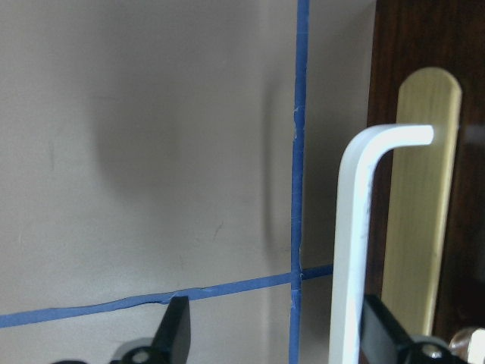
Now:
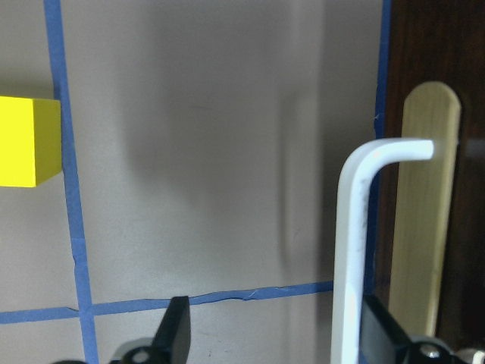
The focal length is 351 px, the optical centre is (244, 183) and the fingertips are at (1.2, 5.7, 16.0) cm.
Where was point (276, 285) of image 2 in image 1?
[197, 286]
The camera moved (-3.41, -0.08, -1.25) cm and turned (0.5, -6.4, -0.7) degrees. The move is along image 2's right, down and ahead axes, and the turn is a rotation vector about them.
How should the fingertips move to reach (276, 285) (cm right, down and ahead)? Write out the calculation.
Same point in image 1: (197, 286)
Lens distortion: small
Corrected for the turn = (197, 286) rotated by (-0.5, 6.4, 0.7) degrees = (235, 288)
Shift in x = 235 − 276 = -41 px
Pixels from centre = 235 − 244 = -9 px
Depth = (focal length × move right − pixels from centre × move ahead) / shift = (351 × (-3.41) − (-9) × (-1.25)) / (-41) = (-1196.91 − 11.25) / (-41) = -1208.16 / (-41) = 29.5 cm
Right of the camera = (x − centre x) × depth / focal length = (276 − 244) × 29.5 / 351 = 2.7 cm
Down from the camera = (y − centre y) × depth / focal length = (285 − 183) × 29.5 / 351 = 8.6 cm
From the fingertips = (right, down, depth) − fingertips = (2.7, 8.6, 29.5) − (1.2, 5.7, 16.0) = (1.5, 2.9, 13.5) cm
Is that point where the fingertips would close? no
